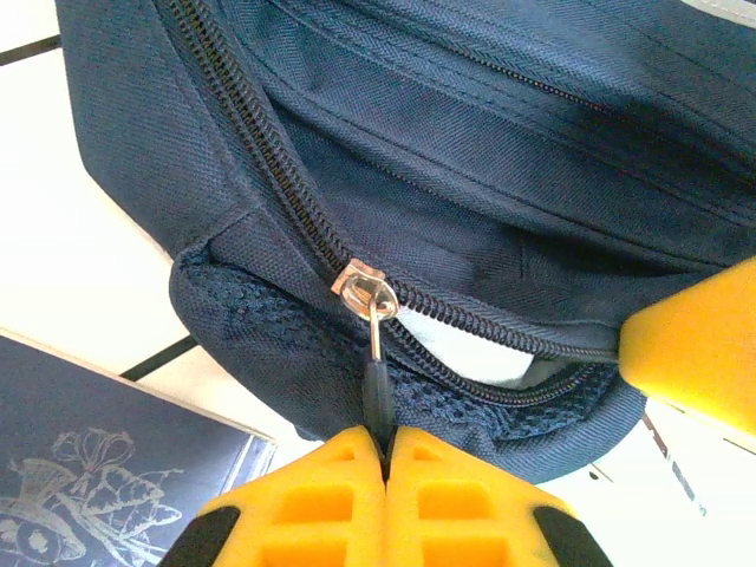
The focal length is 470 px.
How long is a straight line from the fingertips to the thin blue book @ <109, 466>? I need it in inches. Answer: 3.3 in
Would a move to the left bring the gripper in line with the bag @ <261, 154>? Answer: Yes
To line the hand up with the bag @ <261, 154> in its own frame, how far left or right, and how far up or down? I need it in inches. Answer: Left by 1.1 in, up by 2.0 in
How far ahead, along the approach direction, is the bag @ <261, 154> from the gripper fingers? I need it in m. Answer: 0.044 m
